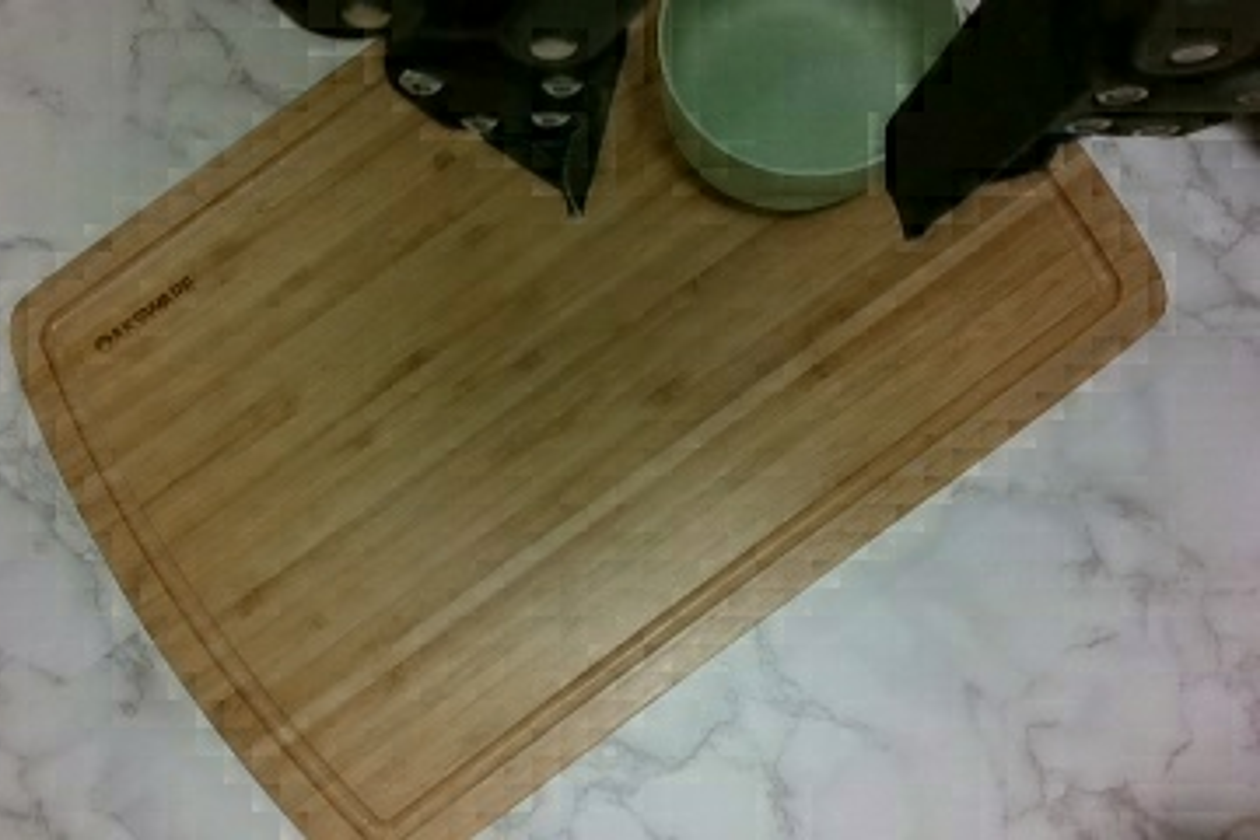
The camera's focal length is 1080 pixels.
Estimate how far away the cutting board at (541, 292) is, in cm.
47.3
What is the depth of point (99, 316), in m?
0.476
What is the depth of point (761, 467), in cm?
44.2
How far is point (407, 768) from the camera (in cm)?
42.9
